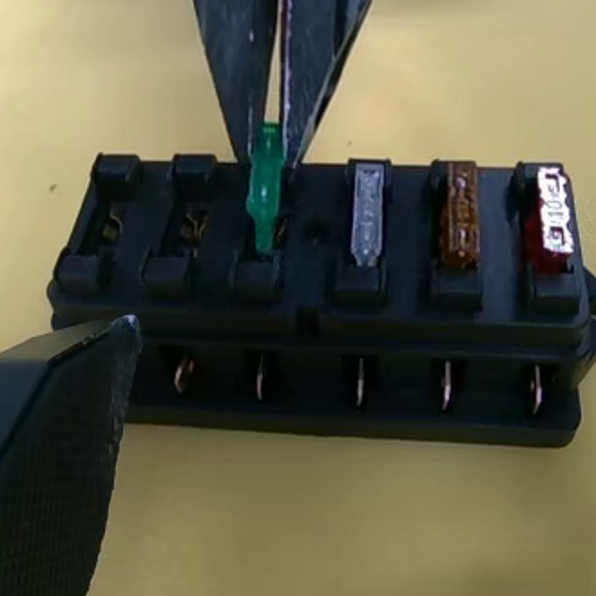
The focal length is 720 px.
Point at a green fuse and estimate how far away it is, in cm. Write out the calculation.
Pixel: (261, 191)
Opposite edges: (259, 252), (270, 122)
Apparent span = √((270 − 259)² + (252 − 122)²) = 130 px
Physical span ≈ 2.3 cm
Depth = focal length × physical span / apparent span = 720 × 2.3 / 130 = 12.7 cm
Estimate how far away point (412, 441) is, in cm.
13.4
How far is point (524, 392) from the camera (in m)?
0.127
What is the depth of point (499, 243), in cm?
12.5
